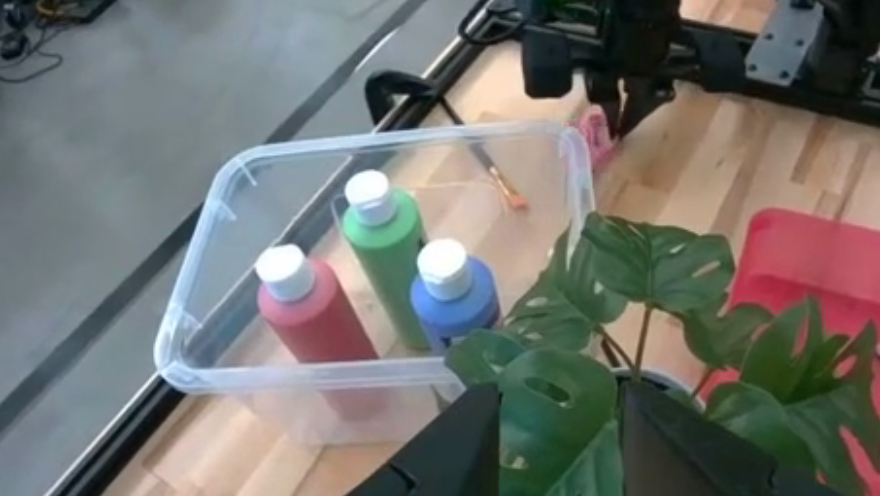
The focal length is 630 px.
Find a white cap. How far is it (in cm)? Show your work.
Position in the image: (286, 273)
Edges: (271, 247), (300, 297)
Apparent size = sqrt((300 - 271)**2 + (297 - 247)**2) = 58 px
Real size ~ 3.4 cm
Distance = focal length * real size / apparent size = 630 * 3.4 / 58 = 36.9 cm
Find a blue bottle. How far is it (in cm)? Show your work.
Position in the image: (453, 296)
Edges: (415, 307), (489, 274)
Apparent size = sqrt((489 - 415)**2 + (307 - 274)**2) = 81 px
Real size ~ 4.7 cm
Distance = focal length * real size / apparent size = 630 * 4.7 / 81 = 36.6 cm
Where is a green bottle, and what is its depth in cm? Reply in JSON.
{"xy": [385, 232], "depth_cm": 39.6}
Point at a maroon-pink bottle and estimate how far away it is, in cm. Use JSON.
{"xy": [307, 310], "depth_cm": 36.9}
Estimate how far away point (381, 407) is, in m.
0.402
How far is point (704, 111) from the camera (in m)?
0.620
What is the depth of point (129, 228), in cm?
192.4
